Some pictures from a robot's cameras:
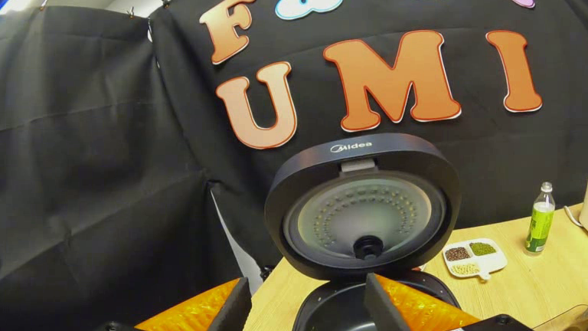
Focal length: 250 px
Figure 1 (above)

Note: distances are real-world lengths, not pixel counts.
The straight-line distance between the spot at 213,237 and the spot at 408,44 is 115 cm.
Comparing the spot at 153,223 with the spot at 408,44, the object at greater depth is the spot at 153,223.
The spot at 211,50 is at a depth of 86 cm.
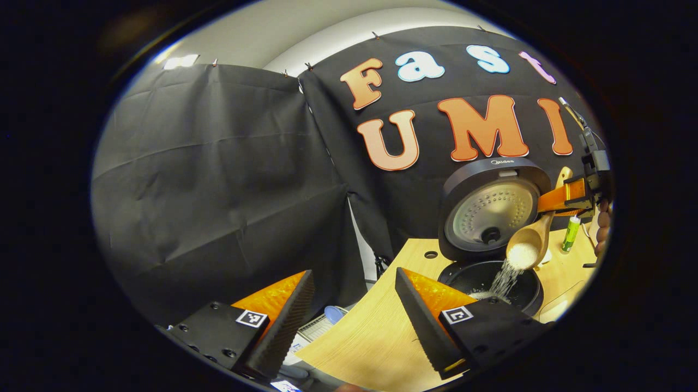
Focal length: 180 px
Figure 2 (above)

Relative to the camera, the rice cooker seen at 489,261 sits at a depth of 27 cm.
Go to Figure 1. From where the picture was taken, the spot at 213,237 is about 104 cm away.
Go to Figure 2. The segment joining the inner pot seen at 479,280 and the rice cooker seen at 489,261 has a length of 6 cm.
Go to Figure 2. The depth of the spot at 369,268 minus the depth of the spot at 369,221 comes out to 18 cm.
